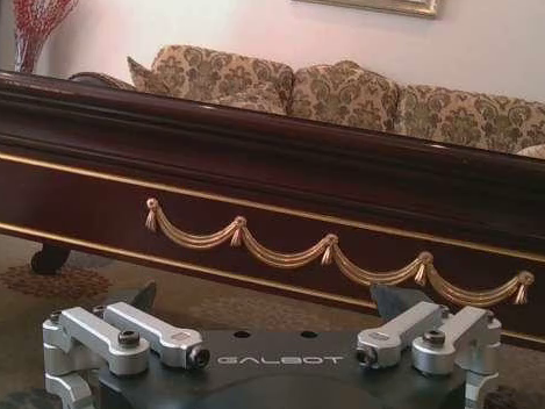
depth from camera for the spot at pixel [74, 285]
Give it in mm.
Estimated at 1263 mm.
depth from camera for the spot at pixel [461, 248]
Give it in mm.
Estimated at 522 mm.
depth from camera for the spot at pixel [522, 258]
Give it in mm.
Estimated at 517 mm.
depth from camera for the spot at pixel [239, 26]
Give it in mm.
Estimated at 2537 mm.
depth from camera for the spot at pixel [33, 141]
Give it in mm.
Estimated at 547 mm.
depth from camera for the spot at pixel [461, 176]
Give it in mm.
Estimated at 492 mm.
